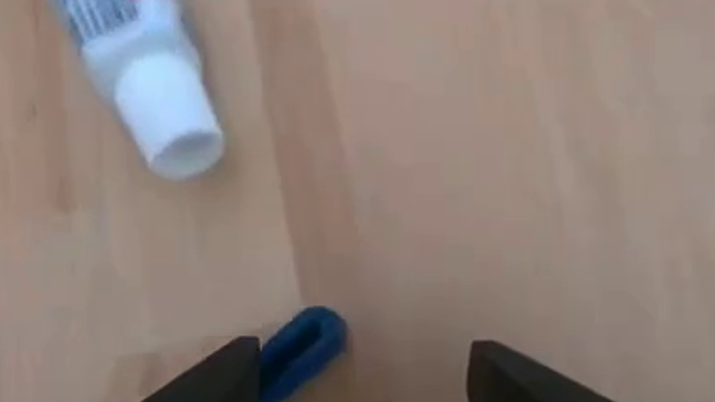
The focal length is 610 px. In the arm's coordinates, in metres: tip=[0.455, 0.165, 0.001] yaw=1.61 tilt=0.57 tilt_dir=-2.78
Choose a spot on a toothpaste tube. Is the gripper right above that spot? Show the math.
Toothpaste tube: pixel (114, 27)
Spot straight below the gripper: (380, 359)
Error right in the image ~ -0.048 m
Error up in the image ~ 0.062 m
Image right, in the arm's axes = (cos(yaw), sin(yaw)) = (cos(1.61), sin(1.61)) = (-0.039, 0.999)
Image up, in the arm's axes = (-sin(yaw), cos(yaw)) = (-0.999, -0.039)
Move = error right * image right + error up * image up = -0.048 * (-0.039, 0.999) + 0.062 * (-0.999, -0.039) = (-0.060, -0.050) m
Goal = tip + move = (0.455, 0.165) + (-0.060, -0.050) = (0.395, 0.115) m
Distance to move = sqrt((-0.060)**2 + (-0.050)**2) = 0.078 m
Lined up (within 0.02 m)? 0.078 >= 0.02, so no
